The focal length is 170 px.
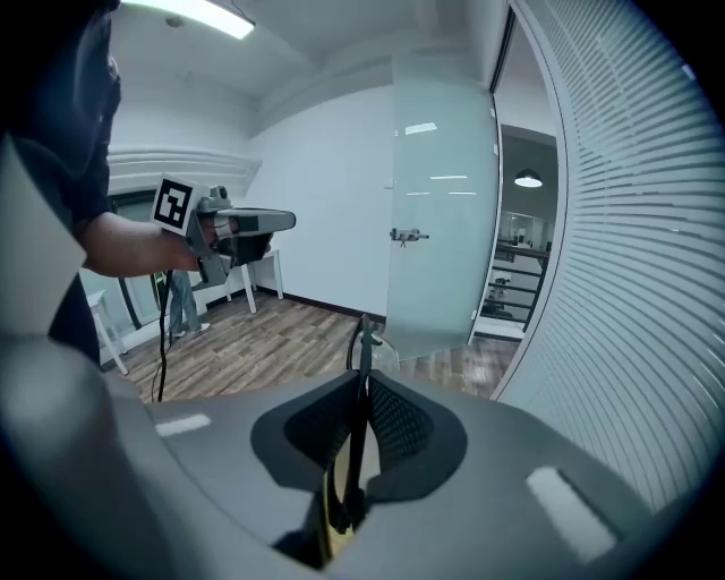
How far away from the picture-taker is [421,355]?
1.448 meters

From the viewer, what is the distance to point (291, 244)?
2.172 meters

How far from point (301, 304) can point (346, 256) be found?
3.413 feet

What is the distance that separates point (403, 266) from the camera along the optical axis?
3.519 feet

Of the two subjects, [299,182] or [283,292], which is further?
[283,292]

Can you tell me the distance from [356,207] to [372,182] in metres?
0.297

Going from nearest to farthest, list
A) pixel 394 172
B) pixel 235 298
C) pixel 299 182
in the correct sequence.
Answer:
1. pixel 394 172
2. pixel 299 182
3. pixel 235 298

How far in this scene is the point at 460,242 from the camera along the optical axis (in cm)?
114.3

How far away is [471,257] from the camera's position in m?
1.222

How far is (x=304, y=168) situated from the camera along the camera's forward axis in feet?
5.747

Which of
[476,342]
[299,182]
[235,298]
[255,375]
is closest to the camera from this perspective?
[255,375]

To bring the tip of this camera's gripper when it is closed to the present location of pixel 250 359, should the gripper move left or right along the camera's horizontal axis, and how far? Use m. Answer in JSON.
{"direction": "left", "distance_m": 0.999}

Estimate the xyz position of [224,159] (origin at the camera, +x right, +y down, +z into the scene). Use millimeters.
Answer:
(-1814, -1668, 1545)

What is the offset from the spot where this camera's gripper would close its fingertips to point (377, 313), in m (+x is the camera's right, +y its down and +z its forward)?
(0.166, 0.252, 1.860)

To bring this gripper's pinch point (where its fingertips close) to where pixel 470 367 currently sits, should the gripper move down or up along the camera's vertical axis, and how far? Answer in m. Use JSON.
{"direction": "down", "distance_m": 0.661}

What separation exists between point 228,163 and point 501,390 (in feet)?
11.669

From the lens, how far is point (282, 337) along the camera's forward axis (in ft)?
5.414

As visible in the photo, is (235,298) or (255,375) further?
(235,298)

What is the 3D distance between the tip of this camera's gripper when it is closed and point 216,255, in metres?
0.225

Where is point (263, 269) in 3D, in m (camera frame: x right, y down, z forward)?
(-1.649, -0.294, 2.567)

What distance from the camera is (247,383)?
3.486 feet

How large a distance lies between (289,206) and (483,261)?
2.258 meters

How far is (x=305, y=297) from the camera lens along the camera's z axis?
2.366 m

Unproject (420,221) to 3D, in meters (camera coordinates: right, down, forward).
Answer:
(0.354, -0.409, 1.002)

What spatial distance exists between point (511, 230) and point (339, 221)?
69.84 inches

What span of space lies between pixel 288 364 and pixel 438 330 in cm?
132.1

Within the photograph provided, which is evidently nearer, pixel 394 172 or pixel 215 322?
pixel 394 172
